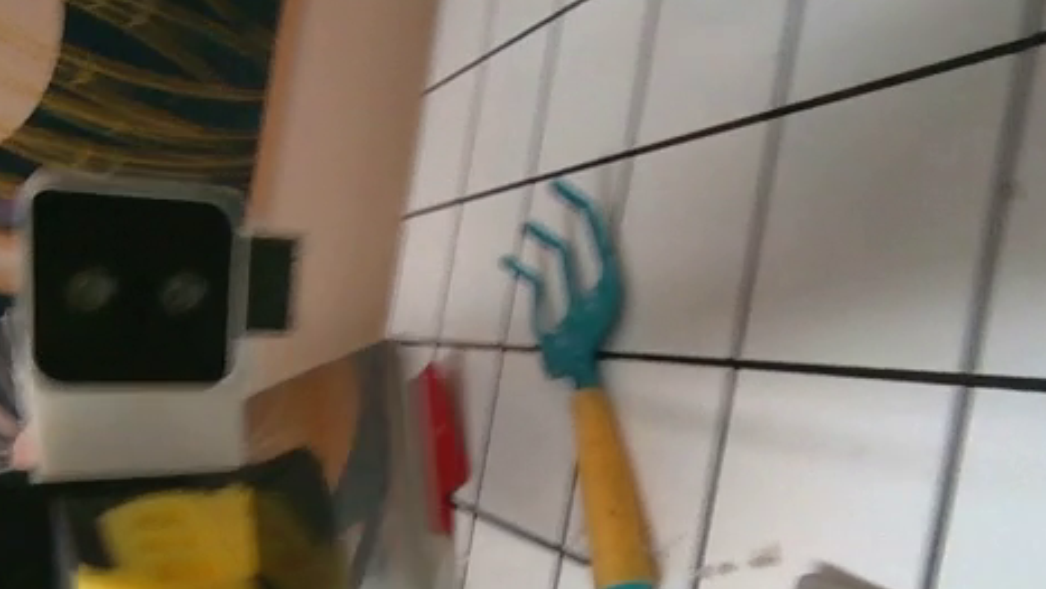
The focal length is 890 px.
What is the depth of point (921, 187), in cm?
28.3
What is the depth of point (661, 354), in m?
0.39
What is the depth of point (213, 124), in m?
0.72
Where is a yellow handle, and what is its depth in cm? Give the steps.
Location: (621, 554)
Edges: (582, 499), (637, 491)
Apparent size = √((637 - 582)² + (499 - 491)²) = 56 px
Actual size ≈ 2.4 cm
Distance = focal length · actual size / apparent size = 890 · 2.4 / 56 = 38.1 cm
